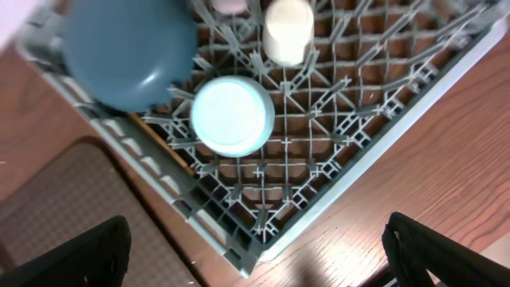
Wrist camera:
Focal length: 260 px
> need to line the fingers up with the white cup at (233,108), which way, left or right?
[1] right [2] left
2
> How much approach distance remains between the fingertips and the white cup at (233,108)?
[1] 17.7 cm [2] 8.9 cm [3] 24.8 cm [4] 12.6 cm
3
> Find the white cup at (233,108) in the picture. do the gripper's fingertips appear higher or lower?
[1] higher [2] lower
2
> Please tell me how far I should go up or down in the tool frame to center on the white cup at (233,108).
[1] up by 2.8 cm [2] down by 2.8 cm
2
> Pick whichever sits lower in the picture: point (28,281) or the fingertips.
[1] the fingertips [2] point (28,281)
2
